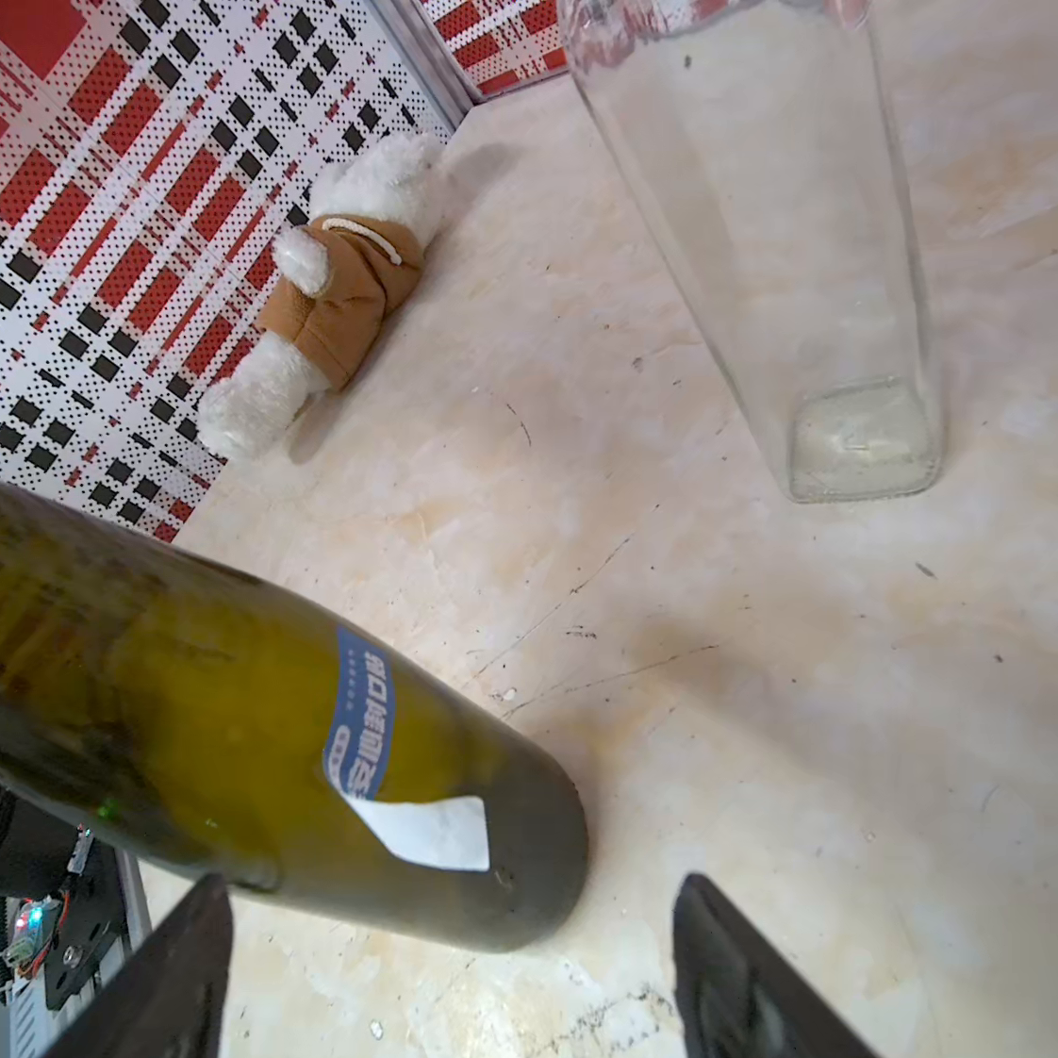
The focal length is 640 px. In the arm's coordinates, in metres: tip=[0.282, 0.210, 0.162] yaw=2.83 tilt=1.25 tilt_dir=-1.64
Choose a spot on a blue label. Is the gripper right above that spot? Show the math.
Blue label: pixel (355, 756)
Spot straight below the gripper: (751, 1029)
Error right in the picture ≈ -0.046 m
Error up in the picture ≈ 0.044 m
Picture right, in the arm's axes = (cos(yaw), sin(yaw)) = (cos(2.83), sin(2.83)) = (-0.952, 0.307)
Picture up, in the arm's axes = (-sin(yaw), cos(yaw)) = (-0.307, -0.952)
Move = error right × picture right + error up × picture up = -0.046 × (-0.952, 0.307) + 0.044 × (-0.307, -0.952) = (0.030, -0.056) m
Goal = tip + move = (0.282, 0.210) + (0.030, -0.056) = (0.312, 0.154) m
Distance to move = √(0.030² + (-0.056)²) = 0.064 m
Lined up (within 0.02 m)? 0.064 ≥ 0.02, so no
